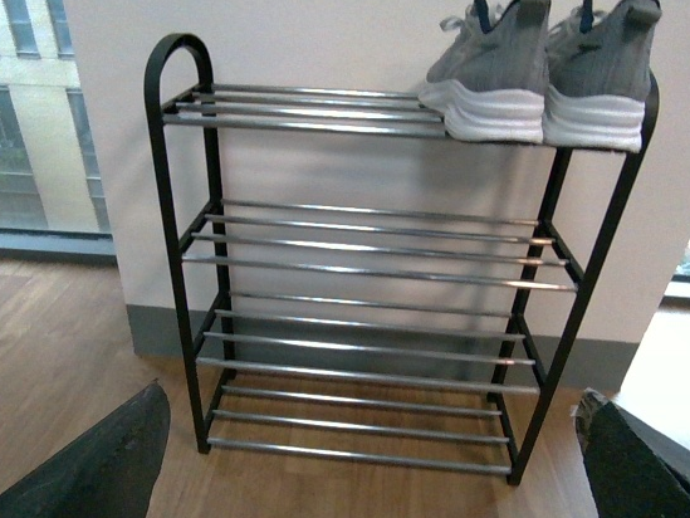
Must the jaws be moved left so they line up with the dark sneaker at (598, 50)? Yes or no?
No.

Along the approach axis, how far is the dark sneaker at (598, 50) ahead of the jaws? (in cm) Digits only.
37.3

